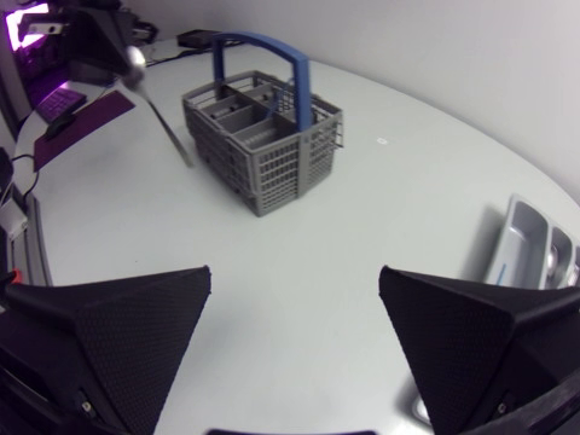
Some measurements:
From the camera, how far is the spot at pixel column 371, row 114 in inches? Tell me briefly.
Its depth is about 22.2 inches.

From the camera, how far is the organizer seen at column 527, row 261 in inches? Tell me briefly.
Its depth is about 12.0 inches.

From the camera, how far is the spoon seen at column 137, row 77 in inches? Tell me briefly.
Its depth is about 6.7 inches.

From the camera, how far is the spot at pixel column 297, row 23 in inches? Tell me briefly.
Its depth is about 29.5 inches.

From the camera, how far is the spot at pixel column 393, row 63 in inches? Tell me briefly.
Its depth is about 24.7 inches.

From the camera, how far is the spot at pixel column 406, row 261 in inches? Tell me briefly.
Its depth is about 13.0 inches.

Between the spot at pixel column 282, row 38 and the spot at pixel column 448, row 140, which is nearer the lens? Tell me briefly.
The spot at pixel column 448, row 140 is in front.

